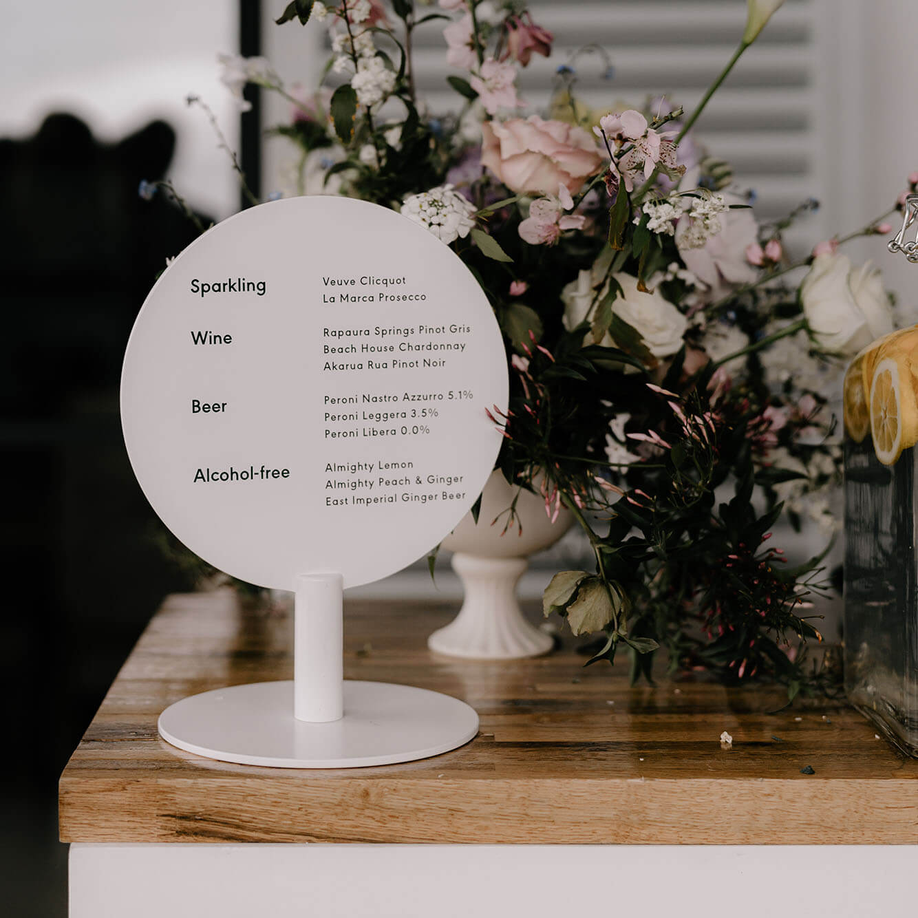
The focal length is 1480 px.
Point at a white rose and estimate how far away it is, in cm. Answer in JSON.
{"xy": [627, 308], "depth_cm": 119.4}
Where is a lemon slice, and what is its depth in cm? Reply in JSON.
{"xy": [855, 403], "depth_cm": 115.7}
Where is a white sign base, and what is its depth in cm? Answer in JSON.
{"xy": [318, 706], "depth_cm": 108.6}
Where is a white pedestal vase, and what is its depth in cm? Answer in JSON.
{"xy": [497, 577], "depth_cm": 133.8}
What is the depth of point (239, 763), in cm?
102.5
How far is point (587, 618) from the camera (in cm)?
106.0
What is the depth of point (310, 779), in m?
1.00
